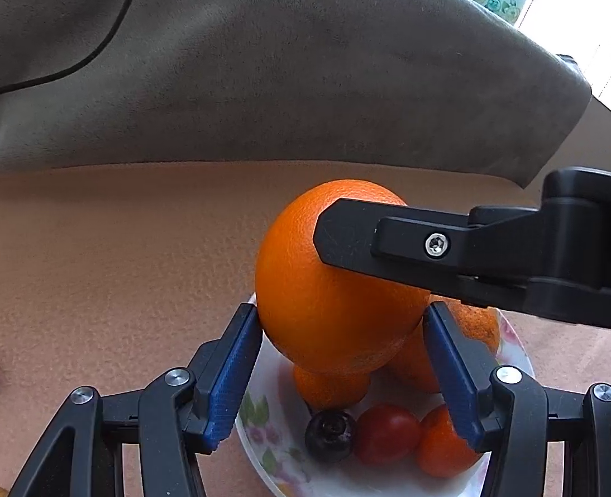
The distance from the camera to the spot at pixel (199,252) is 20.9 cm.
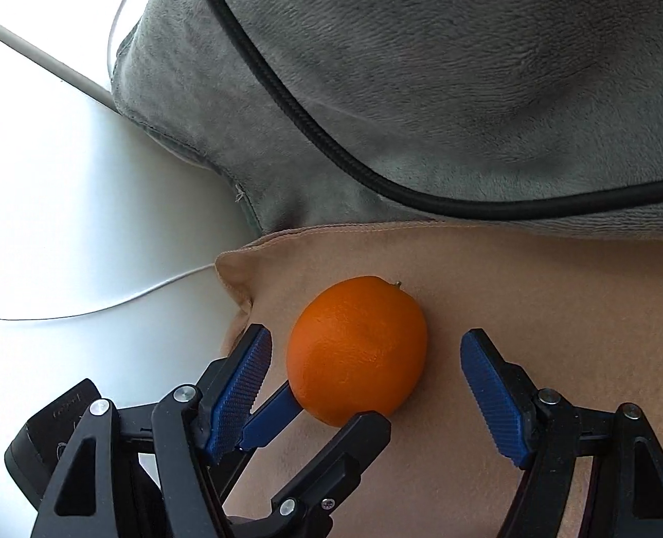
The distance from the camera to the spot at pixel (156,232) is 22.1 cm.
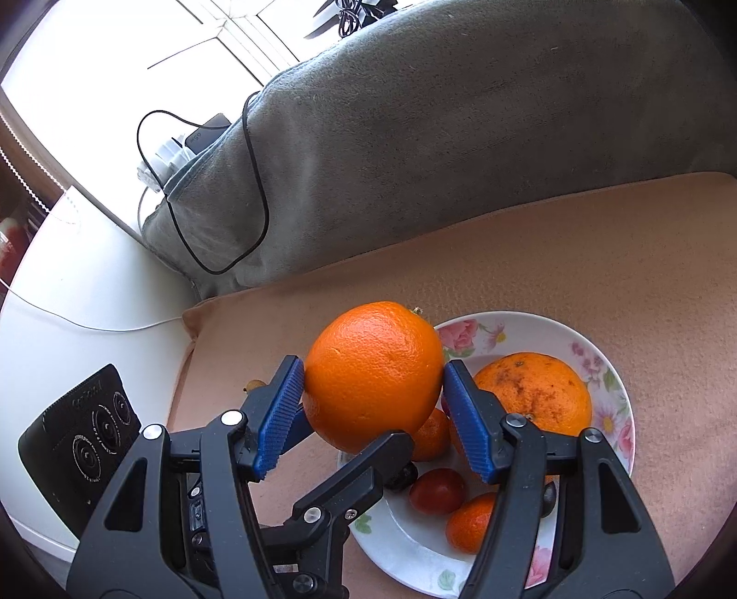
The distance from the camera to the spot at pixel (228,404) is 31.1 cm.
